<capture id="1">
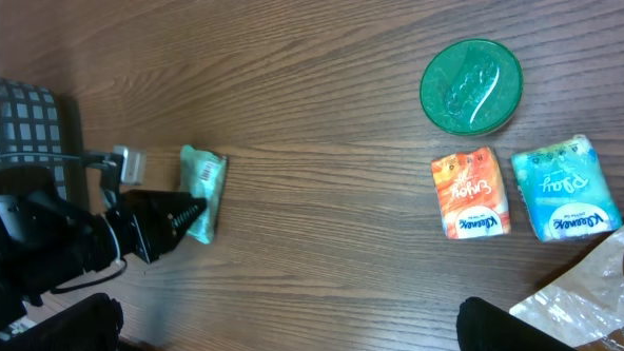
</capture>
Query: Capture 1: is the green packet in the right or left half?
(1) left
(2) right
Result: (1) left
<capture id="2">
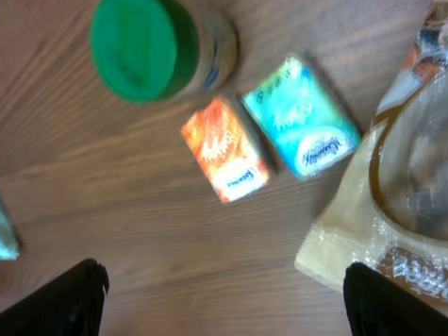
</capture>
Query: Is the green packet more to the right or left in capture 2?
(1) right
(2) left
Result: (1) right
